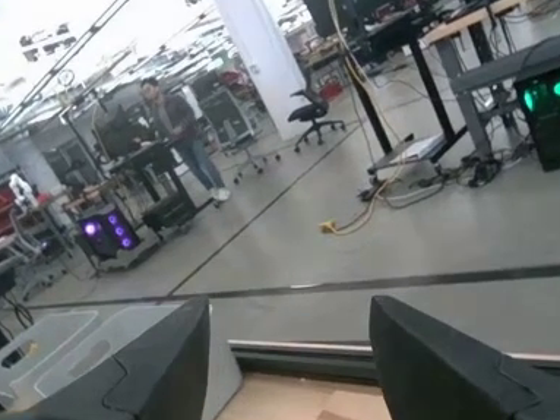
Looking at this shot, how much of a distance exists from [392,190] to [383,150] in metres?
0.438

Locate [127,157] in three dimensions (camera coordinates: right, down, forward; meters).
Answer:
(-1.397, -0.480, 4.268)

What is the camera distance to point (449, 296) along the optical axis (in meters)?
1.901

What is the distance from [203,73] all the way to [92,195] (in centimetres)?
175.3

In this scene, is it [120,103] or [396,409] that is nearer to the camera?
[396,409]

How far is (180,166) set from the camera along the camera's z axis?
4.751 m

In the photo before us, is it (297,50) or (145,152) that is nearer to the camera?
(145,152)

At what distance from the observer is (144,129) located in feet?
14.736

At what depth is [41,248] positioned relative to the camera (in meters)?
4.423

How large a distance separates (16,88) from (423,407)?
204.28 inches

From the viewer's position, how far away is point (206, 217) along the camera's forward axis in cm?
468.9

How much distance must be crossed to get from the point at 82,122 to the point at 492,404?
515.8 cm

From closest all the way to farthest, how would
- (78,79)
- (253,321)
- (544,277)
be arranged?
(544,277)
(253,321)
(78,79)

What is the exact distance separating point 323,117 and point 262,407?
459.9 cm

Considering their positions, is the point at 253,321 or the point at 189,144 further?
the point at 189,144

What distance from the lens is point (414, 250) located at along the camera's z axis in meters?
2.356

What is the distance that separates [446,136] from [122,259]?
293.7 cm

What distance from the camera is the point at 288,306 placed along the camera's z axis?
2.404 m

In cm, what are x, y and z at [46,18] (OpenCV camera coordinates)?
(-226.8, -185.3, 448.0)

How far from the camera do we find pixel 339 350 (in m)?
0.408

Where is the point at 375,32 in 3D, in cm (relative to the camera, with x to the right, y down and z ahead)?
(54.6, -103.0, 285.8)

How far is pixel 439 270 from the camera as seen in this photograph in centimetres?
210.6

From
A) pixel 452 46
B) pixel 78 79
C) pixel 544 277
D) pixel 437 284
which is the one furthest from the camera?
pixel 78 79
